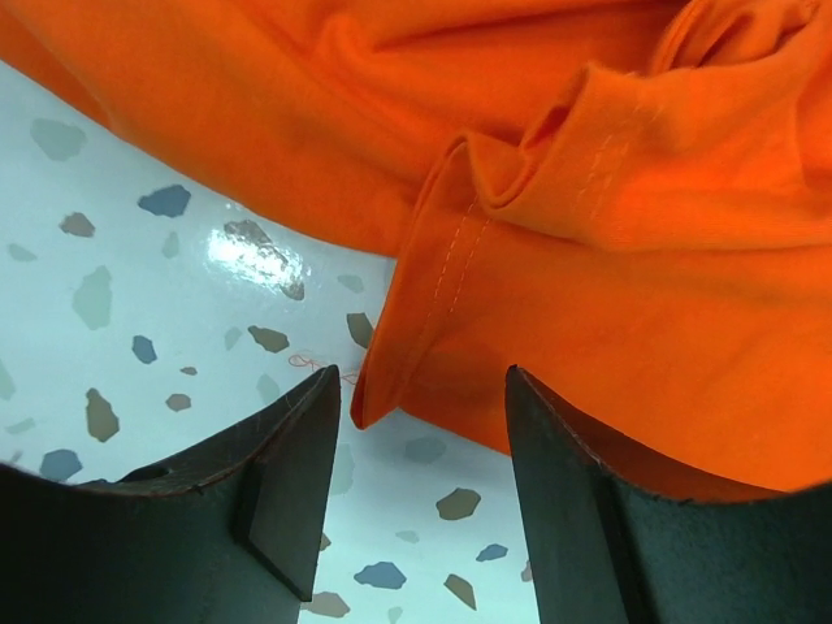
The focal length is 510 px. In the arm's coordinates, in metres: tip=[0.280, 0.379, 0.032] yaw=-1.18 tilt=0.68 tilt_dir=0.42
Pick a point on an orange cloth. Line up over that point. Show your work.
Orange cloth: at (590, 181)
Where the gripper would land: (422, 373)
Error right in the picture ≈ 0.034 m
Error up in the picture ≈ 0.054 m
Picture right, in the arm's axes = (cos(yaw), sin(yaw)) = (cos(-1.18), sin(-1.18)) = (0.381, -0.925)
Picture up, in the arm's axes = (-sin(yaw), cos(yaw)) = (0.925, 0.381)
Move = error right · picture right + error up · picture up = 0.034 · (0.381, -0.925) + 0.054 · (0.925, 0.381) = (0.063, -0.011) m
New position = tip + move = (0.280, 0.379) + (0.063, -0.011) = (0.343, 0.368) m
Length of the move = √(0.063² + (-0.011)²) = 0.064 m
Lined up before moving (within 0.02 m)? 0.064 ≥ 0.02, so no
